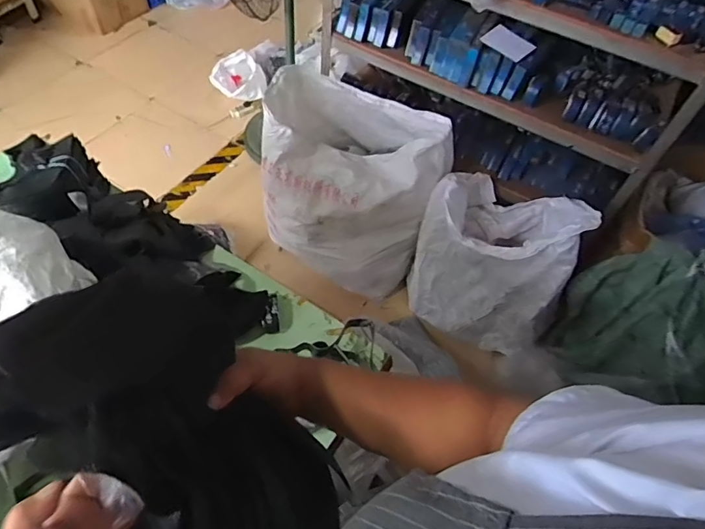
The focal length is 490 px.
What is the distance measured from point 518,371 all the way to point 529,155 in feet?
2.42

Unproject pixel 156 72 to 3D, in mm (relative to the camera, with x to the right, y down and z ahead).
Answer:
(-1011, -987, 2503)

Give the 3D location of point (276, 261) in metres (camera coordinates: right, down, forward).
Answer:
(-0.309, -0.011, 1.986)

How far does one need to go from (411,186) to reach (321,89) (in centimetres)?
46.7

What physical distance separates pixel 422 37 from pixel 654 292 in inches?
38.55

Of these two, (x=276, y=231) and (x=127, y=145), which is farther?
(x=127, y=145)

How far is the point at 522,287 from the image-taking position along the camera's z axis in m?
1.60

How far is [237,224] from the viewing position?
6.596 feet

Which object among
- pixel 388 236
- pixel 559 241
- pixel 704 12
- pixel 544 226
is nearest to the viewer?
pixel 704 12

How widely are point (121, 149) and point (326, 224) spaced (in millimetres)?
1281

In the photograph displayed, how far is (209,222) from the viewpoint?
2.05m

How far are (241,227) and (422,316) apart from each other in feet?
2.70

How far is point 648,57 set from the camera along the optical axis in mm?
1310

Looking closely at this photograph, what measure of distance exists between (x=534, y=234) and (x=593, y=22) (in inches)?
25.07

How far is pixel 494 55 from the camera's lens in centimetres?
137.4

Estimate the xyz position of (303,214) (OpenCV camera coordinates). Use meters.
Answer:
(-0.166, -0.171, 1.653)

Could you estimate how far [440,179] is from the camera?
1583 mm

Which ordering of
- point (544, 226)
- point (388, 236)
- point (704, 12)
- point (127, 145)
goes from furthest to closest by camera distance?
point (127, 145)
point (388, 236)
point (544, 226)
point (704, 12)

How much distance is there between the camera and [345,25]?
5.023ft

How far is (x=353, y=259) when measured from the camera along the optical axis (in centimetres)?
181.3

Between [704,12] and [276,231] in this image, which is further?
[276,231]

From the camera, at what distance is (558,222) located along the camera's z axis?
148.1cm

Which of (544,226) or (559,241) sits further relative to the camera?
(544,226)
